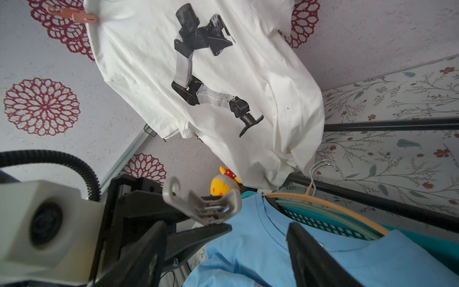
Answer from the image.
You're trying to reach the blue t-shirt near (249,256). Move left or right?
right
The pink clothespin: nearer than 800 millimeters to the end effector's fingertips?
yes
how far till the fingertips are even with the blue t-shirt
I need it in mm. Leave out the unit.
100
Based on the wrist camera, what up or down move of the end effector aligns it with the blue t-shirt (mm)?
down 200
